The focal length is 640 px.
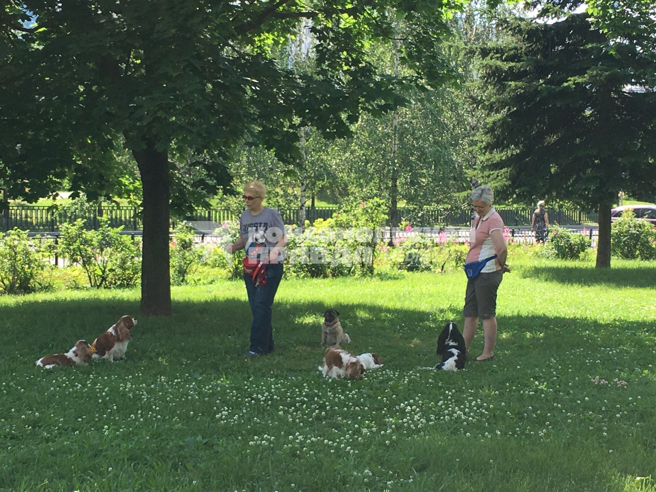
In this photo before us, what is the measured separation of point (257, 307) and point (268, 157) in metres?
24.9

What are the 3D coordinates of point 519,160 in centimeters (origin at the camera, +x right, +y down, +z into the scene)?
(478, -212, 1593)

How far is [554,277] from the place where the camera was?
14.4 m

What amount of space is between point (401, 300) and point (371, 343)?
3510 mm

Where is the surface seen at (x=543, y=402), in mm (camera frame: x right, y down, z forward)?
(1783, 1294, 5293)

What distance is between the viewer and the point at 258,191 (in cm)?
675

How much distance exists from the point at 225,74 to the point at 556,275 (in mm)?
9753

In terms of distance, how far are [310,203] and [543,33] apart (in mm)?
39286

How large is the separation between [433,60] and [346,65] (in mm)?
1361

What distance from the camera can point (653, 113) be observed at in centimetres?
1441

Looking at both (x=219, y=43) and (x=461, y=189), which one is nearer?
(x=219, y=43)

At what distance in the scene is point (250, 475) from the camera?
3732 millimetres

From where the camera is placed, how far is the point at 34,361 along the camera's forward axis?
669 cm

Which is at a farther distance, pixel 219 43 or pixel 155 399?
pixel 219 43

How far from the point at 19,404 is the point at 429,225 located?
26.6 metres

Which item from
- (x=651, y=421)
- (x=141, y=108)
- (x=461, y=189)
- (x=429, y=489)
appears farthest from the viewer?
(x=461, y=189)

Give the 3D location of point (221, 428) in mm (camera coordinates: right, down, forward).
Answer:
(-762, 1300, 4555)

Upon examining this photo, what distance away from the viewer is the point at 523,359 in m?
6.83

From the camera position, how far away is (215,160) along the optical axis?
9.41m

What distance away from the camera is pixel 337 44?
9.84m

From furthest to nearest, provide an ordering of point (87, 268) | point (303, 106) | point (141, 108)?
point (87, 268), point (303, 106), point (141, 108)

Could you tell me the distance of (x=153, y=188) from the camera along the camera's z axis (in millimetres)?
9125

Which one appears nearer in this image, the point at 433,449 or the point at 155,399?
the point at 433,449
